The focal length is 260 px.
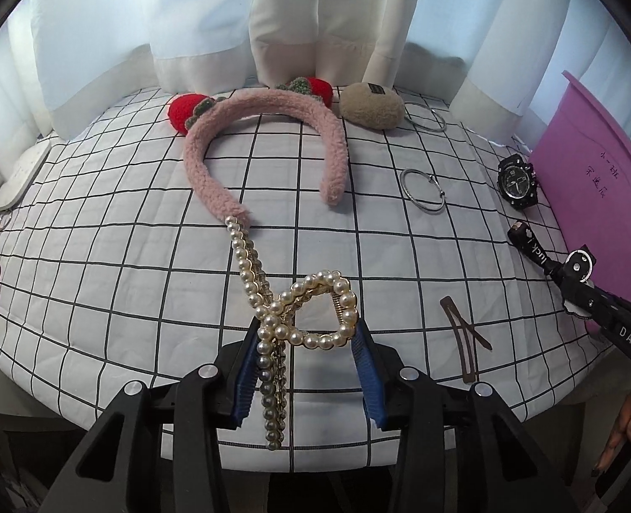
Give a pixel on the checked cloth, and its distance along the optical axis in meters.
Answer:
[141,272], 0.168 meters

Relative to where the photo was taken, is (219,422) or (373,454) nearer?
(219,422)

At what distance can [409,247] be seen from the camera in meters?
0.201

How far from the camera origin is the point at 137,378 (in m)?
0.132

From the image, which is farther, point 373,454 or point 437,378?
point 437,378

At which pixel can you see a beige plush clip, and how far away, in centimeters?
(372, 103), 23.7 centimeters

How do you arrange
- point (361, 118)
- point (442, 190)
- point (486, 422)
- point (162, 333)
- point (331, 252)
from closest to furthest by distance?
point (486, 422) → point (162, 333) → point (331, 252) → point (442, 190) → point (361, 118)

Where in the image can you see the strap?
(534, 251)

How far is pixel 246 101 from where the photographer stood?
22.6 centimetres

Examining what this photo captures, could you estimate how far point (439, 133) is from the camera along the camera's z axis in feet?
0.939

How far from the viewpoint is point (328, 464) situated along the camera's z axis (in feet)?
0.393

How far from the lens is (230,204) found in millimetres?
177

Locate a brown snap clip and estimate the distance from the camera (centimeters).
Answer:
(462, 338), 17.0 centimeters

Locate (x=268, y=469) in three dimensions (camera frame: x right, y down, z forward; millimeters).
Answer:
(-27, 128, 115)

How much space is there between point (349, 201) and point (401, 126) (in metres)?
0.153

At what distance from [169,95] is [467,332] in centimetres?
47.1

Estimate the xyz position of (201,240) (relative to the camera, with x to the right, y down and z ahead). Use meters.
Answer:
(-0.088, -0.012, 0.186)

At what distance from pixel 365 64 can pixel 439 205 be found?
0.768 ft

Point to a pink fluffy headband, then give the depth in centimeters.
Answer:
[194, 150], 19.8 centimeters

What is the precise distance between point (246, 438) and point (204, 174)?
0.633 ft

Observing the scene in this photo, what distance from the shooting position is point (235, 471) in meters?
0.114
